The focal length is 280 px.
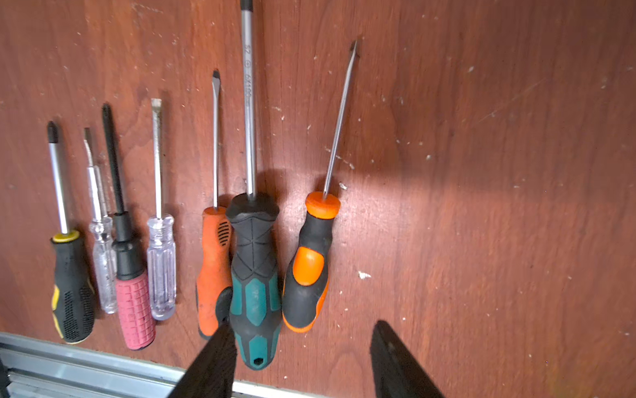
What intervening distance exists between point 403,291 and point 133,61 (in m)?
0.203

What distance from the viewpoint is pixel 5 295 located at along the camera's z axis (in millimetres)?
234

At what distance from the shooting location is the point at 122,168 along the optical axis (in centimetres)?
17.4

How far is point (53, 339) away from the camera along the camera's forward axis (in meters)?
0.245

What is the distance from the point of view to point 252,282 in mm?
159

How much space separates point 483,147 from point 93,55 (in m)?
0.220

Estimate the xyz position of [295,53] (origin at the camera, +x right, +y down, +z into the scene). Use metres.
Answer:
(-0.012, -0.069, 0.135)

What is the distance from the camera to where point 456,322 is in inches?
6.99

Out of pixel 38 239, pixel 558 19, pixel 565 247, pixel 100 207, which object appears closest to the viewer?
pixel 558 19

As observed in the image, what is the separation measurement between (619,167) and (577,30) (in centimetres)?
6.5

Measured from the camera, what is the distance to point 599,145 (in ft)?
0.438

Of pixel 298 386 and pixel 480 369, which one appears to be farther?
pixel 298 386

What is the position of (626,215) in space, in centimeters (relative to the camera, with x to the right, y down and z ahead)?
(15.3, 0.7, 14.3)

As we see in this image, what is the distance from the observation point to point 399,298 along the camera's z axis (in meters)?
0.178

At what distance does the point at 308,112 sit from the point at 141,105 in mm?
101

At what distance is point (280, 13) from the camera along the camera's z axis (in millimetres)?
130

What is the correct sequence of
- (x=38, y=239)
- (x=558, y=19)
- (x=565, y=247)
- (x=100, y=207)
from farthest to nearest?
(x=38, y=239) > (x=100, y=207) > (x=565, y=247) > (x=558, y=19)

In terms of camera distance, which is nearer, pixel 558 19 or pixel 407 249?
pixel 558 19

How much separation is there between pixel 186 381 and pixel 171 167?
5.11 inches

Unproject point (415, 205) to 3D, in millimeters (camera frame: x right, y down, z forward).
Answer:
(54, 3, 155)

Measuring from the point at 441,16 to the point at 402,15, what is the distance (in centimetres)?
1.7

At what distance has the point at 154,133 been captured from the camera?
0.154 metres

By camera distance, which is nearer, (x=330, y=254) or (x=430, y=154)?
(x=430, y=154)
